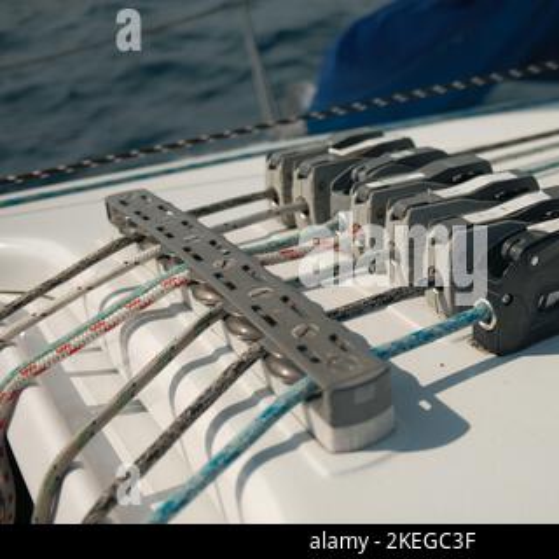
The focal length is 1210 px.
<question>What's the grasp width for the teal flecked rope seen at (292, 402)? No need to be exact.</question>
<answer>about 1 centimetre</answer>
<question>What's the grasp width for the gray metal bracket? No need to be exact.</question>
<answer>about 5 centimetres</answer>
<question>For this image, determine the depth of the teal flecked rope seen at (292, 402). No need to be exact.</question>
<answer>about 87 centimetres</answer>
<question>Checking: how far is the gray metal bracket from my camera right now? No need to be exact.</question>
<answer>about 94 centimetres</answer>
